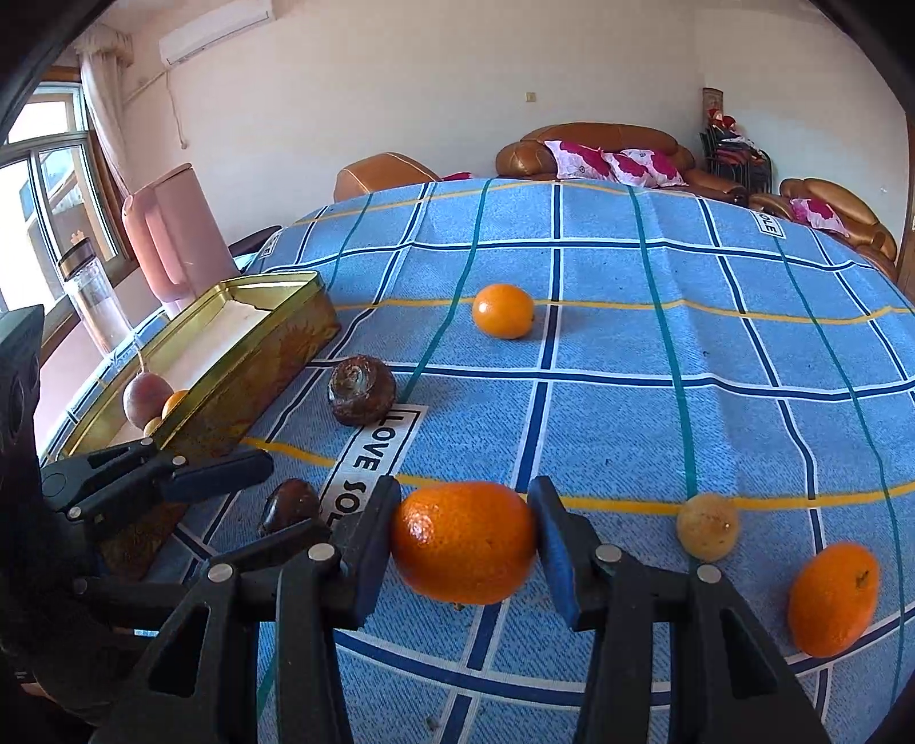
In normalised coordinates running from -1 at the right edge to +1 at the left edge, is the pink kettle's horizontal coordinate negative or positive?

positive

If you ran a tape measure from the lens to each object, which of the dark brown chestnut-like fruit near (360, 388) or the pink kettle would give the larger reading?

the pink kettle

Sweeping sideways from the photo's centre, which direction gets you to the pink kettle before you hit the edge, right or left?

left

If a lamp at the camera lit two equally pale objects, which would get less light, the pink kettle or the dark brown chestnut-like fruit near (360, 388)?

the pink kettle

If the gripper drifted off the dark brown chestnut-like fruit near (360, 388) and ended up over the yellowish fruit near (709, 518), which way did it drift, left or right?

right

